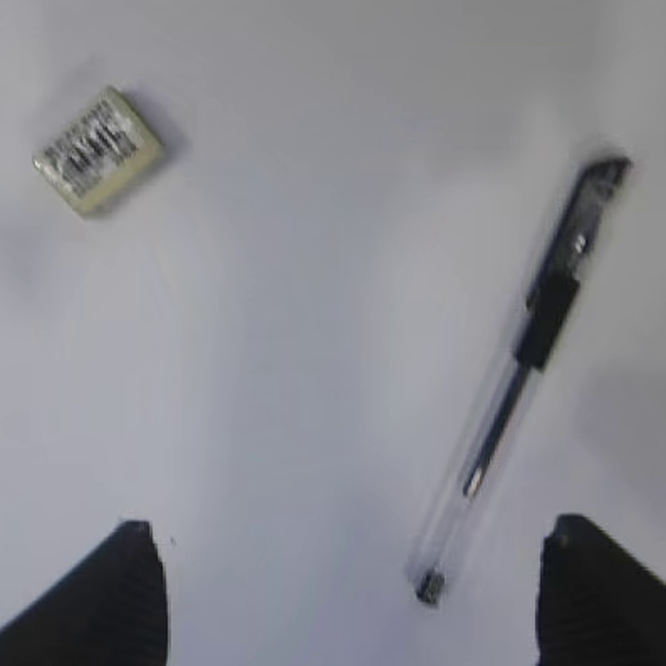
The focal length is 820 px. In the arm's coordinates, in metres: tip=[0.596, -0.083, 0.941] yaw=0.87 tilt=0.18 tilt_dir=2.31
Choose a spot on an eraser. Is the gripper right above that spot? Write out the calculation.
Eraser: pixel (101, 150)
Spot straight below the gripper: (329, 337)
Offset right in the image: about -0.066 m
Offset up in the image: about 0.057 m
Image right, in the arm's axes = (cos(yaw), sin(yaw)) = (cos(0.87), sin(0.87)) = (0.645, 0.764)
Image up, in the arm's axes = (-sin(yaw), cos(yaw)) = (-0.764, 0.645)
Move = offset right * image right + offset up * image up = -0.066 * (0.645, 0.764) + 0.057 * (-0.764, 0.645) = (-0.086, -0.014) m
Target = tip + move = (0.596, -0.083) + (-0.086, -0.014) = (0.510, -0.097) m
Length of the move = sqrt((-0.086)^2 + (-0.014)^2) = 0.087 m
Lined up (within 0.02 m)? 0.087 >= 0.02, so no
